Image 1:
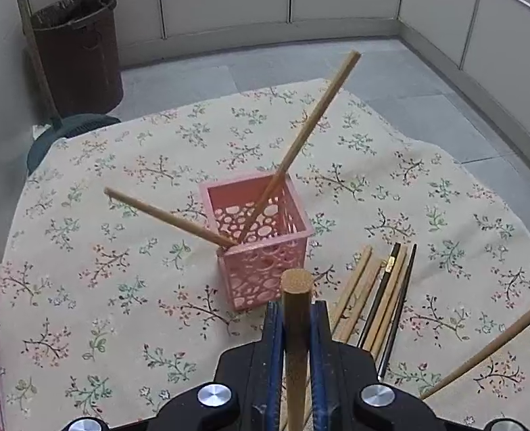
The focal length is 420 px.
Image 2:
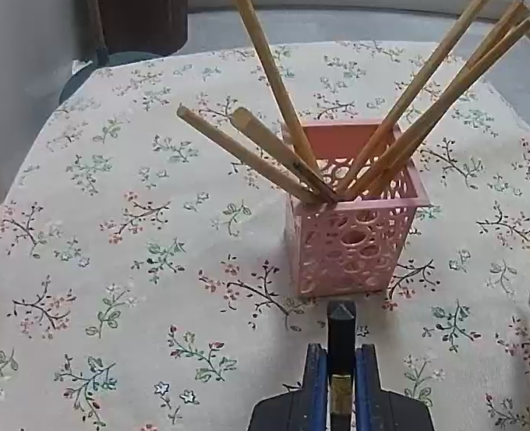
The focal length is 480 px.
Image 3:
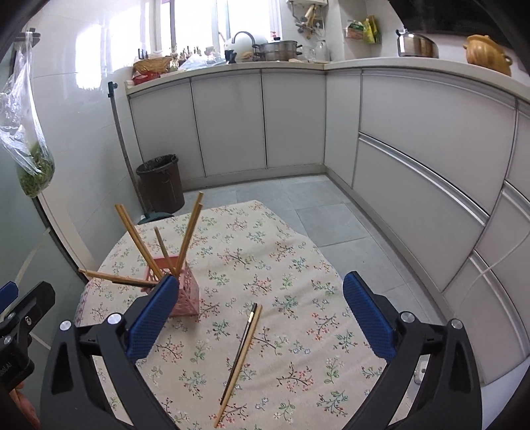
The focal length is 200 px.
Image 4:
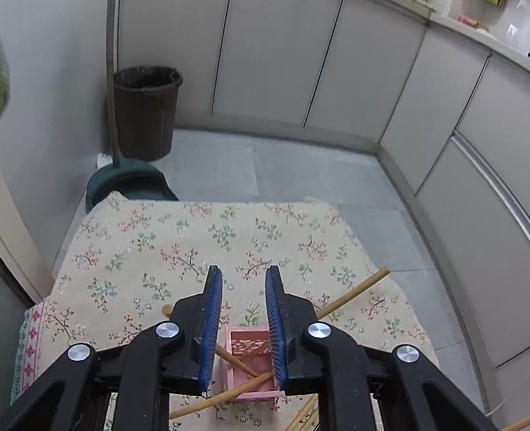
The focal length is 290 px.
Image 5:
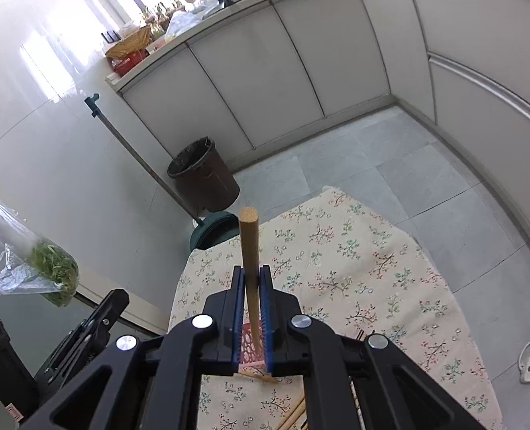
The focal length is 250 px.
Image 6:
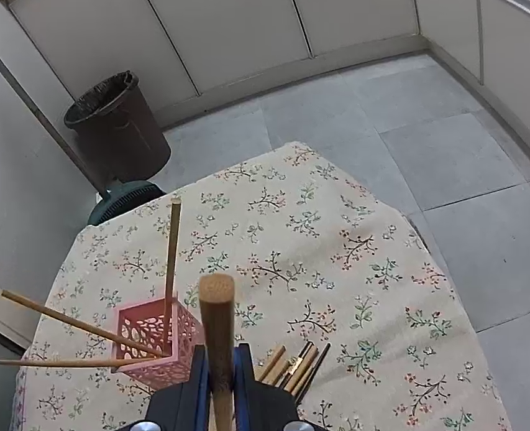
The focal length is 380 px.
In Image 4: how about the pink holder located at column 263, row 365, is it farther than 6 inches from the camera Yep.
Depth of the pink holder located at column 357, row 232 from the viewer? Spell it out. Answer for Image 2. Eleven inches.
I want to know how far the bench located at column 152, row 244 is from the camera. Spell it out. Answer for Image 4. Seventeen inches.
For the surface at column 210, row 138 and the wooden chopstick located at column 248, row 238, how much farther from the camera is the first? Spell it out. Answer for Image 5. Forty-two inches.
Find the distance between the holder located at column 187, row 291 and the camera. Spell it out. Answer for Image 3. Twelve inches.
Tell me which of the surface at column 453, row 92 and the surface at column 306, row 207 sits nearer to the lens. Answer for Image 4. The surface at column 306, row 207.
